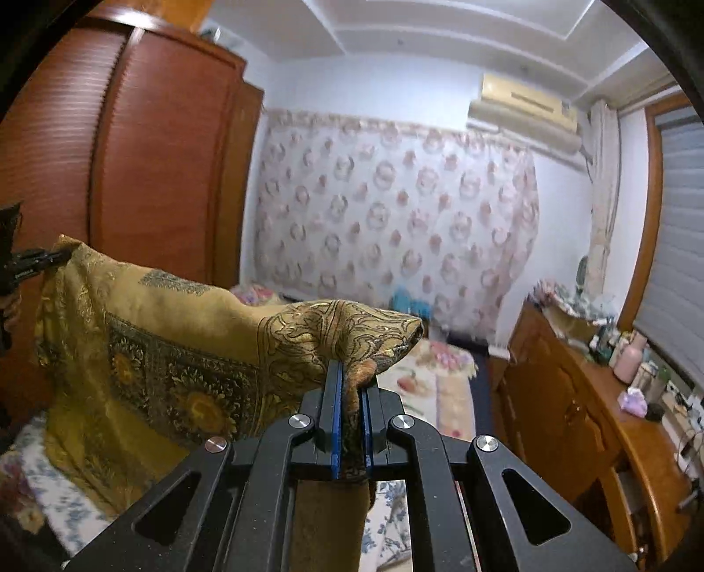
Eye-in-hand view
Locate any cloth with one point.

column 155, row 342

